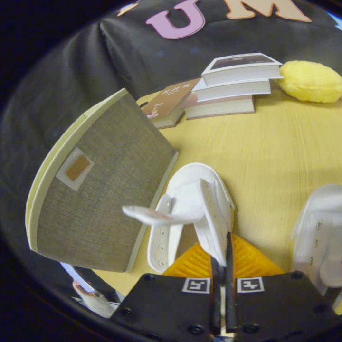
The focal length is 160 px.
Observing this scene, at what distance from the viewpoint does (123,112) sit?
7.62 inches

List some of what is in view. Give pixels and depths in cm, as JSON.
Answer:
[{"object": "yellow plush", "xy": [311, 81], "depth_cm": 16.2}]

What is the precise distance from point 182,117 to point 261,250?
0.358 m

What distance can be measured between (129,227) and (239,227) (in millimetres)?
150

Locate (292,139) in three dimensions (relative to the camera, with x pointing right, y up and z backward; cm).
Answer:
(19.0, 6.4, -19.2)

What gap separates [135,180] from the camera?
22.4cm

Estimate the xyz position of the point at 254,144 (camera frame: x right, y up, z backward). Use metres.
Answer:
(0.131, 0.051, -0.224)

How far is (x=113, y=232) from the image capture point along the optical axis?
18.5 cm

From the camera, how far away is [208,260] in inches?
3.56

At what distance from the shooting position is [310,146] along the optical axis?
0.550 ft

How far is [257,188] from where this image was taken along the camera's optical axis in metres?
0.178

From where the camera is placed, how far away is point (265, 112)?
0.853ft

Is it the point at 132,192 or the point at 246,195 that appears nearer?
the point at 246,195

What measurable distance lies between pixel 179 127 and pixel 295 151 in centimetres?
25.0

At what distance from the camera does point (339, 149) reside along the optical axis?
13.2 cm

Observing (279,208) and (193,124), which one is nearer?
(279,208)

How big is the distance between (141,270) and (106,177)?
157 mm
